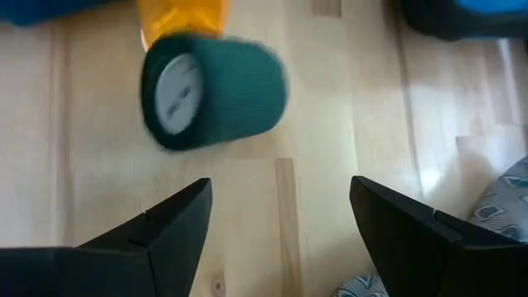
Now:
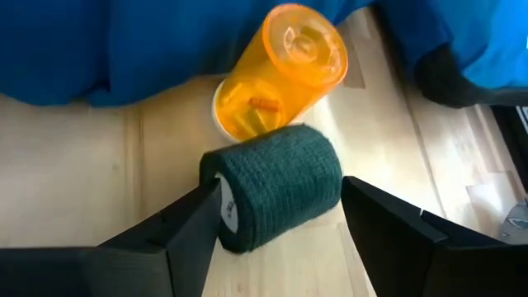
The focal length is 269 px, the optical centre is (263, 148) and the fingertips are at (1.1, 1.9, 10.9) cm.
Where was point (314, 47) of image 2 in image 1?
out of view
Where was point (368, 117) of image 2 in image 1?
[340, 52]
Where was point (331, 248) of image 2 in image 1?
[264, 184]
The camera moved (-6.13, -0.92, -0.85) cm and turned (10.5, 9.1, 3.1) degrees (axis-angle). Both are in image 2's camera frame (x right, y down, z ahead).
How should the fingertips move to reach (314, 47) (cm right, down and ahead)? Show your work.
In image 1: out of view, so can't triangulate
Depth by eye ≈ 10.4 cm
Right of the camera = (x - centre x) * depth / focal length = (314 - 263) * 10.4 / 269 = 2.0 cm
Down from the camera = (y - centre y) * depth / focal length = (47 - 148) * 10.4 / 269 = -3.9 cm
From the fingertips = (right, down, depth) - fingertips = (2.0, -3.9, 10.4) - (1.1, 1.9, 10.9) = (0.9, -5.8, -0.5) cm
Between the fingers? no
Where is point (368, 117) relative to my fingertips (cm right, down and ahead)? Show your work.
In image 1: (340, 52)
Lens distortion: small
Without the rotation = (340, 52) rotated by (-10.5, -9.1, -3.1) degrees = (289, 104)
Disparity in x = 289 - 368 = -79 px
Pixels from centre = 289 - 263 = 26 px
Depth = (focal length * move right - pixels from centre * move ahead) / disparity = (269 * (-6.13) - 26 * (-0.85)) / (-79) = (-1648.97 - (-22.1)) / (-79) = -1626.87 / (-79) = 20.6 cm
Right of the camera = (x - centre x) * depth / focal length = (368 - 263) * 20.6 / 269 = 8.0 cm
Down from the camera = (y - centre y) * depth / focal length = (117 - 148) * 20.6 / 269 = -2.4 cm
From the fingertips = (right, down, depth) - fingertips = (8.0, -2.4, 20.6) - (1.1, 1.9, 10.9) = (6.9, -4.3, 9.7) cm
Between the fingers? no
